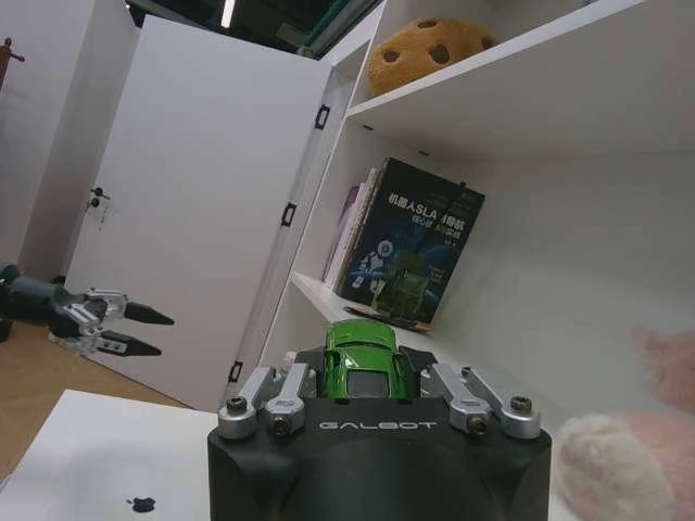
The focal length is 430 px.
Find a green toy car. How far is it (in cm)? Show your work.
Location: (365, 364)
Opposite edges: (324, 358), (404, 358)
Size in the image = 404 - 324 = 80 px
Actual size ≈ 3.7 cm
Distance = focal length · actual size / size in the image = 430 · 3.7 / 80 = 19.9 cm
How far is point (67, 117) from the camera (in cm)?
223.9
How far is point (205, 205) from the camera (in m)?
2.27
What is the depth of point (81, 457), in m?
0.63
